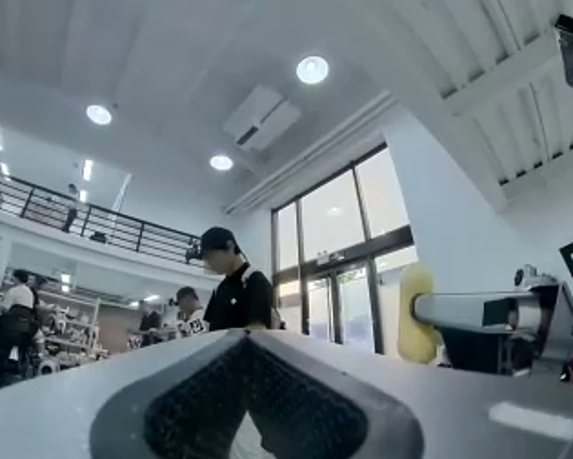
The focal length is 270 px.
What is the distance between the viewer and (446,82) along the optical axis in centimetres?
173.9

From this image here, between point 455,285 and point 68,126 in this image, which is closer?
point 455,285

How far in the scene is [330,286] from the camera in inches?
206.00

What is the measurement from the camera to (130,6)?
325.9cm

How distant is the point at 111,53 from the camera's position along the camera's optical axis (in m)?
3.96

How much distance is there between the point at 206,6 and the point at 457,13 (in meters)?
3.99

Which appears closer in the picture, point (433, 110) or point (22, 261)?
point (433, 110)

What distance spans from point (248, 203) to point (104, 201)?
13.703ft

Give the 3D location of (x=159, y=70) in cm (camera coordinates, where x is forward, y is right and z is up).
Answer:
(444.7, -242.1, 311.0)

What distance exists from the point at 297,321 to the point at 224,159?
3.74 m

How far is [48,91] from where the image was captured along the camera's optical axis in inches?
170.04

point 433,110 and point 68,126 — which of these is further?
point 68,126

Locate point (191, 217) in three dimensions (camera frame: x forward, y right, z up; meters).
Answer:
(6.905, -2.462, 0.288)

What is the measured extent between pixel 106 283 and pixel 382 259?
228.28 inches

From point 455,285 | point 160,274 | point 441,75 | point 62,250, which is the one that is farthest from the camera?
point 160,274

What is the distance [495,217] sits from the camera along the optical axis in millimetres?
3184

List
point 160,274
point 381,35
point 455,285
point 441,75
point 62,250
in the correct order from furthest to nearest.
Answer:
point 160,274, point 62,250, point 455,285, point 441,75, point 381,35

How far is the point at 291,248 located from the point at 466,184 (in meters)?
3.74

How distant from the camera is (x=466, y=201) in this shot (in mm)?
3499

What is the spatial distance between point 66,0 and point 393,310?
7642 millimetres

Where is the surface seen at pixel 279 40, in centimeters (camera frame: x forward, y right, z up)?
(418.1, -3.5, 327.8)

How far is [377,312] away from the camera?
174.89 inches

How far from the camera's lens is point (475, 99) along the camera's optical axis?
5.528ft
